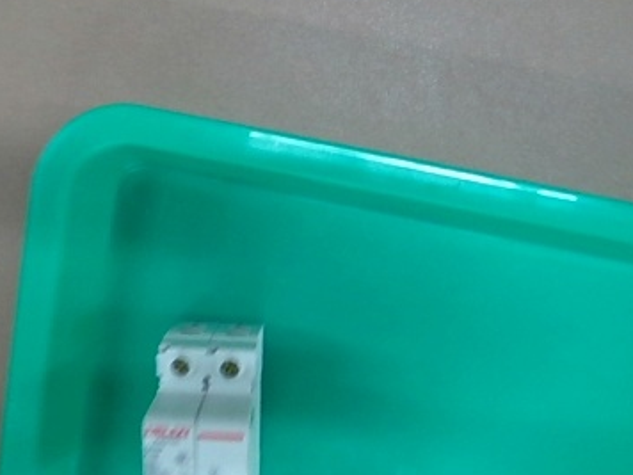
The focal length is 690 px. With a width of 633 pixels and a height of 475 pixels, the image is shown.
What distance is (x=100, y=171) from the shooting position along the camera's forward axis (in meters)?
0.258

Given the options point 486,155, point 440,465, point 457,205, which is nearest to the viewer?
point 457,205

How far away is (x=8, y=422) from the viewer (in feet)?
0.857

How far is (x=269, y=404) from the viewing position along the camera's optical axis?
29.1 centimetres

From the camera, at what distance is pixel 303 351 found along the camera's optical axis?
0.943 ft

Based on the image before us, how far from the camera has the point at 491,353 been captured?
0.945ft

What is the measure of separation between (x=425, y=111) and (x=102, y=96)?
12.8 centimetres

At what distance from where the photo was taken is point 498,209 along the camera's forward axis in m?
0.252

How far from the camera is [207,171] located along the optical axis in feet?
0.888

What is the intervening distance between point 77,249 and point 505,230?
0.169 m

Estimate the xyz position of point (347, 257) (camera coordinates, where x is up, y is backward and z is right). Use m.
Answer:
(-0.008, -0.281, 0.012)

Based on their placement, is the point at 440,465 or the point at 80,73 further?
the point at 440,465

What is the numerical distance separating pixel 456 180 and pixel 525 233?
0.156 feet

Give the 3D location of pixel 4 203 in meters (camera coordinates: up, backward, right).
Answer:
(0.014, -0.277, -0.129)

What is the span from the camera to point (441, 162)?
0.905 feet

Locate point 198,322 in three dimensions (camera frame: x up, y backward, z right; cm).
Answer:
(-3.5, -28.2, -4.9)

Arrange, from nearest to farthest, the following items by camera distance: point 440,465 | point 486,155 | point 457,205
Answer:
point 457,205 < point 486,155 < point 440,465

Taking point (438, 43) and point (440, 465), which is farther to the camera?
point (440, 465)

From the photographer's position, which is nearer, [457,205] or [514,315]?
[457,205]

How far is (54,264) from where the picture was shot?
0.253 metres

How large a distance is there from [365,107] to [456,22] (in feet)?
0.152

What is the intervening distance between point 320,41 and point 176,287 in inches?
4.47

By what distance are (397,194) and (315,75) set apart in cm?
5.8
